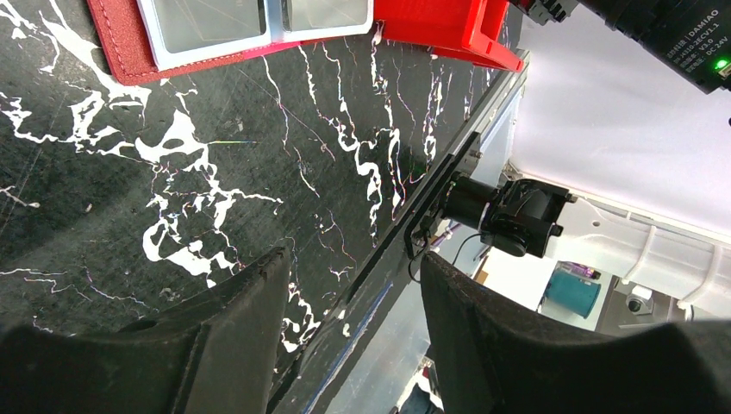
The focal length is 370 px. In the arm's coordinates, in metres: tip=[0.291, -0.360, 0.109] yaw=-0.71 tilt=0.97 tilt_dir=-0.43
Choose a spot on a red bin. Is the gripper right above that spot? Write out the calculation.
Red bin: at (455, 26)
Going straight down, the gripper lands at: (207, 181)
Gap right in the image ~ 0.136 m
Gap up in the image ~ 0.061 m
Image right, in the arm's axes = (cos(yaw), sin(yaw)) = (cos(-0.71), sin(-0.71)) = (0.758, -0.652)
Image up, in the arm's axes = (-sin(yaw), cos(yaw)) = (0.652, 0.758)
Move = gap right * image right + gap up * image up = 0.136 * (0.758, -0.652) + 0.061 * (0.652, 0.758) = (0.143, -0.042) m
New position = tip + move = (0.291, -0.360) + (0.143, -0.042) = (0.434, -0.402) m
Distance to move = sqrt(0.143**2 + (-0.042)**2) = 0.149 m
Lined up (within 0.02 m)? 0.149 >= 0.02, so no
